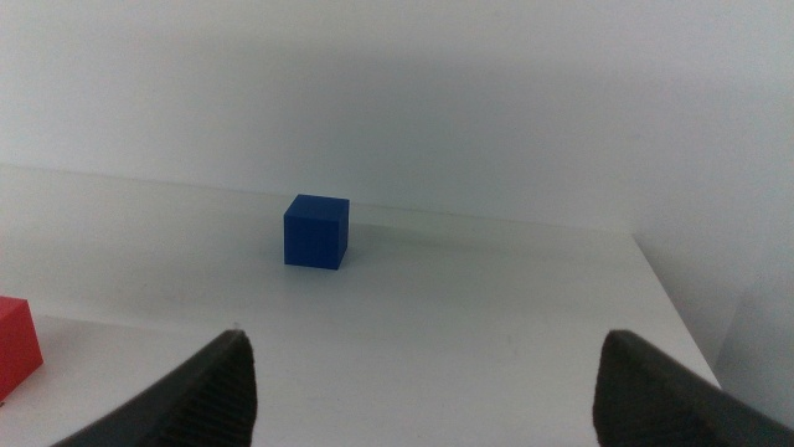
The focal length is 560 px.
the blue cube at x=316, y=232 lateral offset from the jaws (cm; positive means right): -7.8
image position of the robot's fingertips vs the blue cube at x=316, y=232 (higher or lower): lower
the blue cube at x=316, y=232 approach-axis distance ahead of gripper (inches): 14.4
